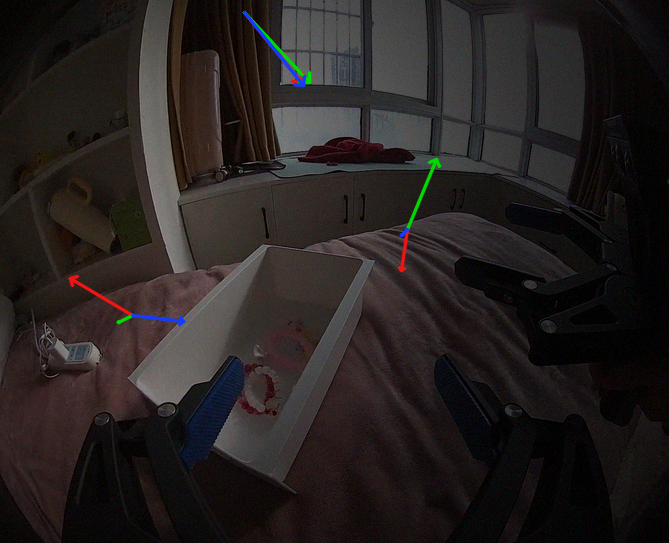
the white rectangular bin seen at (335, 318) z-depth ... 10 in
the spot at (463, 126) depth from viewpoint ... 71 in
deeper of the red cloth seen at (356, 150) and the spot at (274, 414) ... the red cloth seen at (356, 150)
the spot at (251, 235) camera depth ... 38 in
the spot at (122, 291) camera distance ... 17 in
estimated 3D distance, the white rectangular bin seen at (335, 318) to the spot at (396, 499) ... 8 in
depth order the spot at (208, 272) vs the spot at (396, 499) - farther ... the spot at (208, 272)
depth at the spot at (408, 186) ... 45 in
